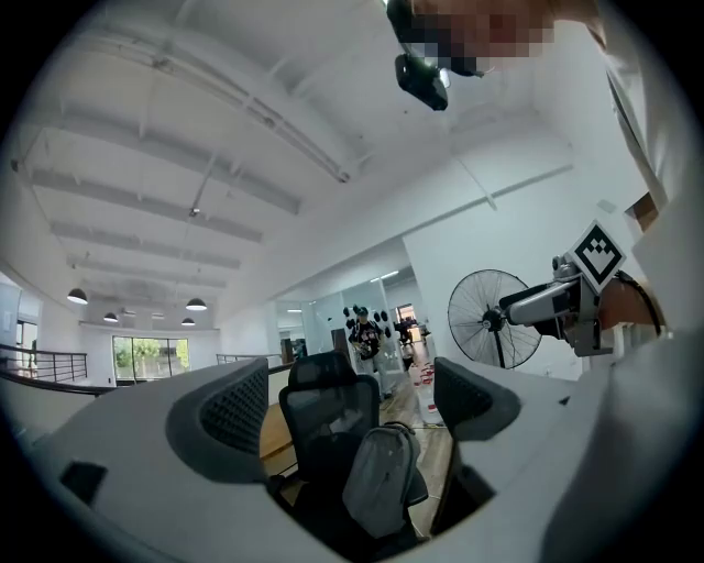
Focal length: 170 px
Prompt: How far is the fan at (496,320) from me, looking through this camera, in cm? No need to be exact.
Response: 101 cm

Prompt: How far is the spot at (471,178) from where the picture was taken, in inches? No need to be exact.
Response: 57 in

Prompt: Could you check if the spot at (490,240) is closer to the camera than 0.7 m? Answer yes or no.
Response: No

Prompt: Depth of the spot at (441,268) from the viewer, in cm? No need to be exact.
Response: 161 cm

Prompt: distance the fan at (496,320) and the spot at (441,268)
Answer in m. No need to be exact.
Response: 0.75 m

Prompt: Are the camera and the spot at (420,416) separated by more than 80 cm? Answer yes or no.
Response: Yes

